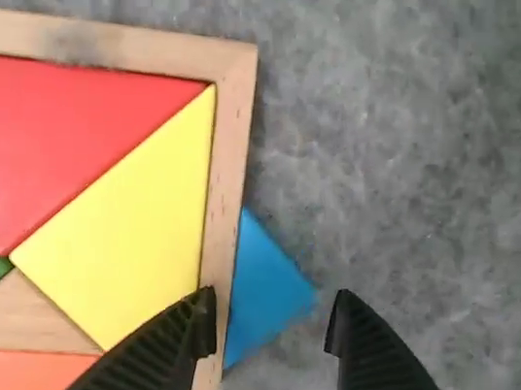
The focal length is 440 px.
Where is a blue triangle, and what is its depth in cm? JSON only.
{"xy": [264, 273], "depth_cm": 12.2}
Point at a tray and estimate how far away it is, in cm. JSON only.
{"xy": [235, 135], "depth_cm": 11.3}
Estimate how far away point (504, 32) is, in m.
0.118
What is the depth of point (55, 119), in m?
0.107
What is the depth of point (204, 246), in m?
0.118
